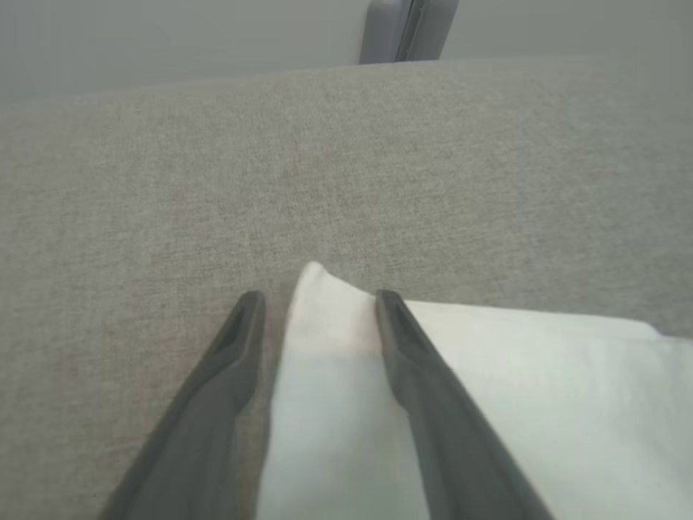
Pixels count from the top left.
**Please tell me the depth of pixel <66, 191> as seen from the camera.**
Close to 118 millimetres.

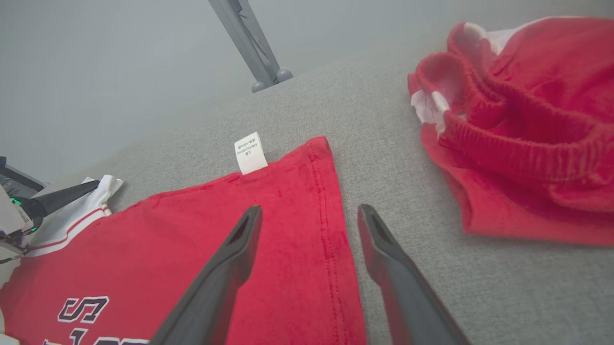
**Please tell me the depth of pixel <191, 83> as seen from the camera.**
Close to 614 millimetres.

